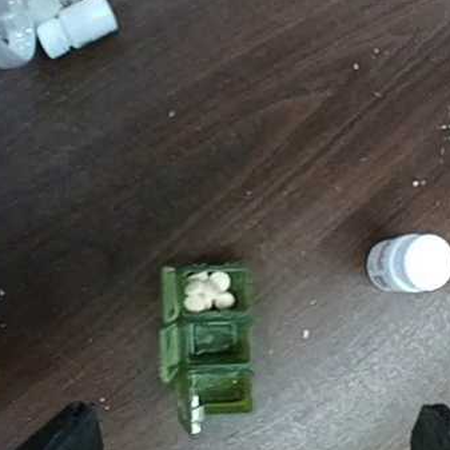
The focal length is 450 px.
Is the green pill box @ <204, 339> within a 10 cm straight-line reach from the fingertips of the gripper? Answer yes or no.
=> no
Going by the photo, to move the green pill box @ <204, 339> to where the small white bottle is, would you go right or left?
=> right
To get the small white bottle onto the green pill box @ <204, 339>, is the required image direction down or up?
=> down
